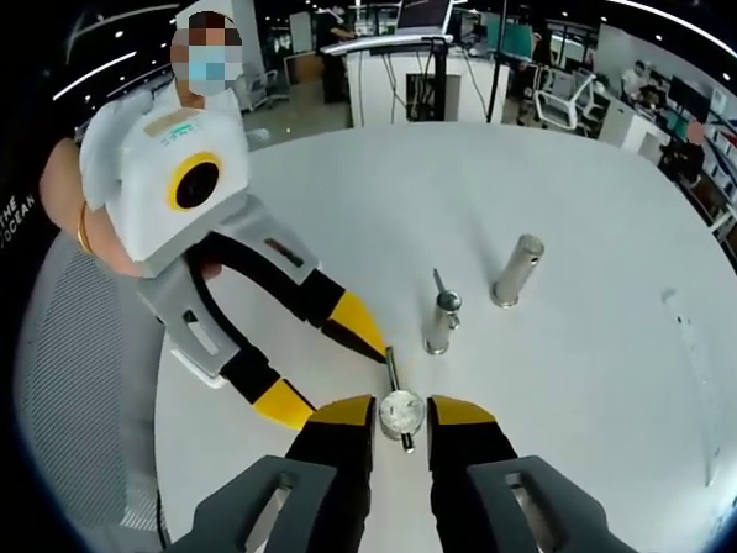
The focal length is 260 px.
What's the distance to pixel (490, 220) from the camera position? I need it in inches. Somewhere near 9.9in.
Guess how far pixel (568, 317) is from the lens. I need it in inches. About 6.9in from the camera.
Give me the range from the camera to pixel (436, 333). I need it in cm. Approximately 15.3cm.
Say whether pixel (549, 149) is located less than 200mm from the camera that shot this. nope
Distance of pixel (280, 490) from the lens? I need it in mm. About 50mm.
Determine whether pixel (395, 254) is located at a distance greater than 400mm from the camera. nope
